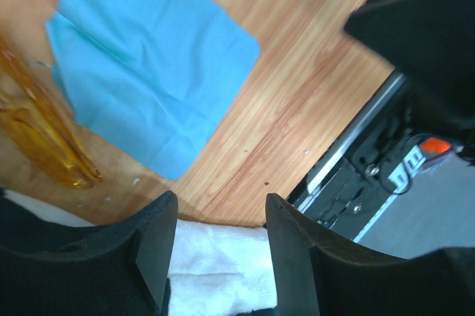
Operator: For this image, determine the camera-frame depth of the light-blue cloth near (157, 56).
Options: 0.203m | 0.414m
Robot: 0.203m
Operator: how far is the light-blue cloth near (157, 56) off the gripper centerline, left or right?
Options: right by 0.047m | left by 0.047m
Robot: left by 0.047m
